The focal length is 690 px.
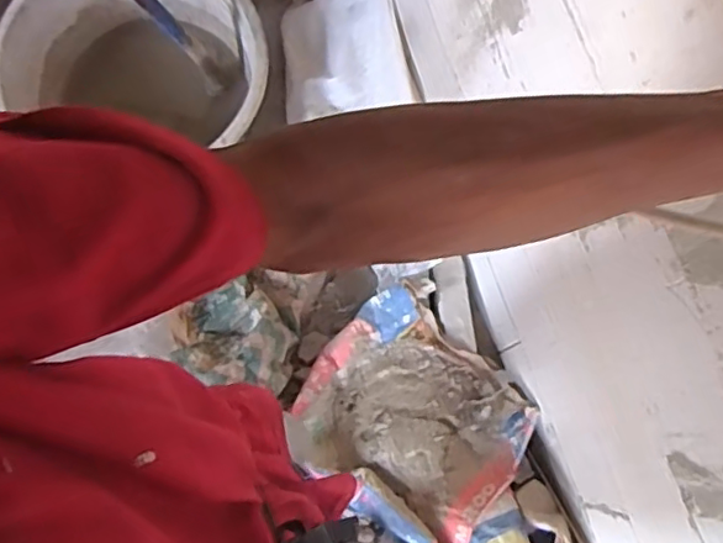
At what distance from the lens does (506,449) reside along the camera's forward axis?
4.214 ft

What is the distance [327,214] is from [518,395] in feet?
3.647

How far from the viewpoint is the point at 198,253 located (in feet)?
0.871

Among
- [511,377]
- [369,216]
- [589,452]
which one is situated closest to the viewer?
[369,216]

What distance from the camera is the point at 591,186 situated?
0.276m

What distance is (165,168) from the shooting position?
0.891 feet

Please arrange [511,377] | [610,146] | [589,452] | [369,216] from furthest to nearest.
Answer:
[511,377] → [589,452] → [369,216] → [610,146]

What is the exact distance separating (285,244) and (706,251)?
0.450 m

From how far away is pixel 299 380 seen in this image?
4.691 ft

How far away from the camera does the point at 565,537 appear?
3.890 ft

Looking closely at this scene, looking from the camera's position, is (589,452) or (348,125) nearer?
(348,125)

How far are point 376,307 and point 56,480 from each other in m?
1.148

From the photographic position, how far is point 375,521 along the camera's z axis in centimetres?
134.6

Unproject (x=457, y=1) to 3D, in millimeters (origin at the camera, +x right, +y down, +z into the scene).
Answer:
(141, -397, 1021)

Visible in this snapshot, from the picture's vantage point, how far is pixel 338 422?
1.372 metres

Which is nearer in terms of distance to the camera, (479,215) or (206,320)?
(479,215)

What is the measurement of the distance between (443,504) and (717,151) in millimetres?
1092

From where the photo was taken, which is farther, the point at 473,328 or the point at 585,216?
the point at 473,328

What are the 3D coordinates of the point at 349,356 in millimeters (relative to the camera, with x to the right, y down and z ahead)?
(-24, 170, 1388)

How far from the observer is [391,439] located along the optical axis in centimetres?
133.9

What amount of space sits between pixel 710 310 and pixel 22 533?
60.1 centimetres

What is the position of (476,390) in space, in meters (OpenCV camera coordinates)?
(0.232, 0.240, 1.386)

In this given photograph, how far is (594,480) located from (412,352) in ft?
1.361
